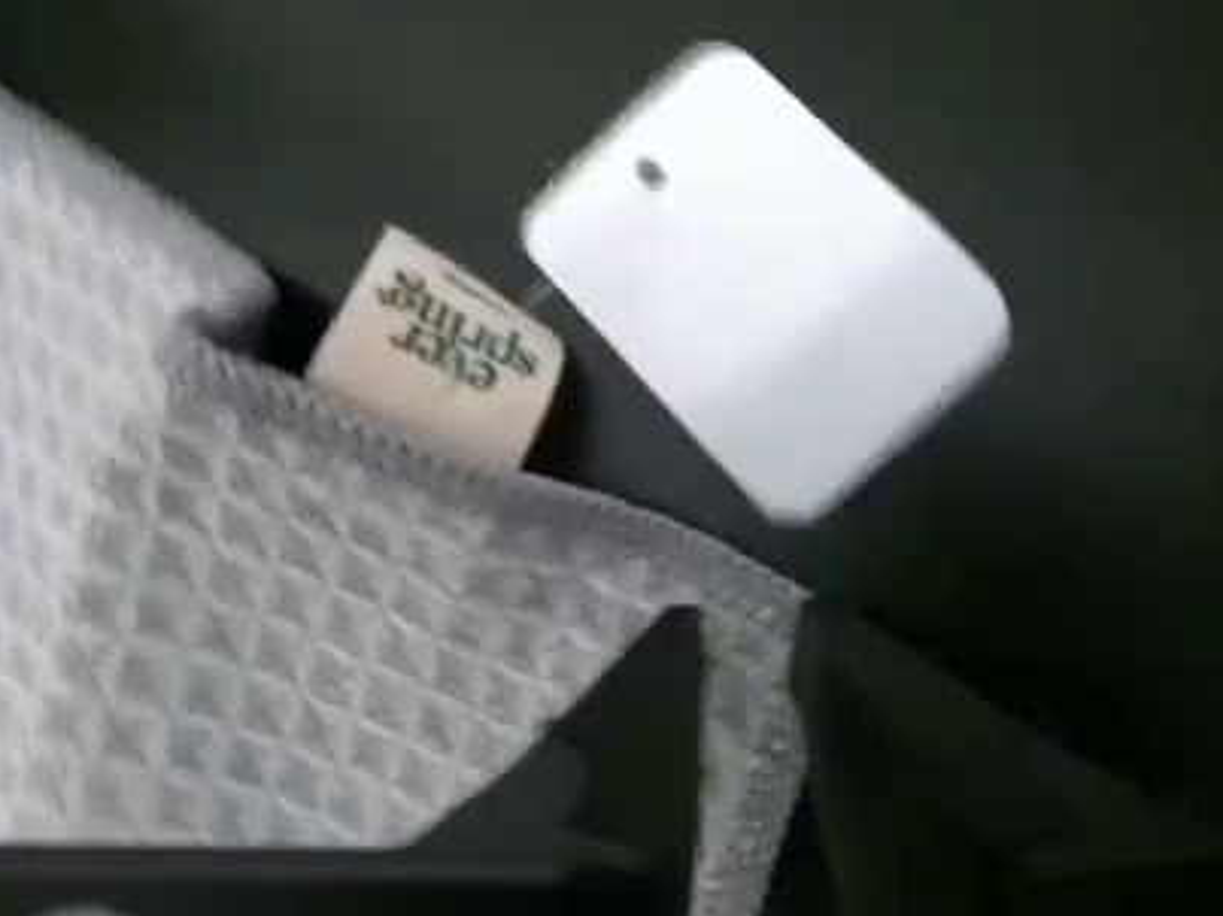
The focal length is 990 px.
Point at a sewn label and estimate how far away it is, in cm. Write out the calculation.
Location: (438, 347)
Opposite edges: (345, 301), (544, 417)
Apparent size = sqrt((544 - 345)**2 + (417 - 301)**2) = 230 px
True size ~ 2.6 cm
Distance from the camera = focal length * true size / apparent size = 990 * 2.6 / 230 = 11.2 cm
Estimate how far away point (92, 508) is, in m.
0.117
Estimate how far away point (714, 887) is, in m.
0.106
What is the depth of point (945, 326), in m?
0.097
